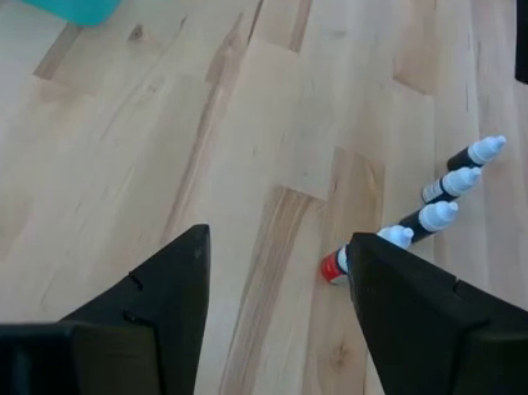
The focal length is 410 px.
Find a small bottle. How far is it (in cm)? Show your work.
Pixel: (447, 189)
Endpoints: (424, 202), (479, 169)
Span in pixels = sqrt((479 - 424)^2 + (202 - 169)^2) = 64 px
Real span: about 4.5 cm
Distance = focal length * real span / span in pixels = 410 * 4.5 / 64 = 28.8 cm
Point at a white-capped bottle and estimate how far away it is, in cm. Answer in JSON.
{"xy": [427, 220], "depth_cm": 26.4}
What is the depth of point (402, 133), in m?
0.335
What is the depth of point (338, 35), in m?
0.366
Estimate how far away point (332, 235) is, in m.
0.276
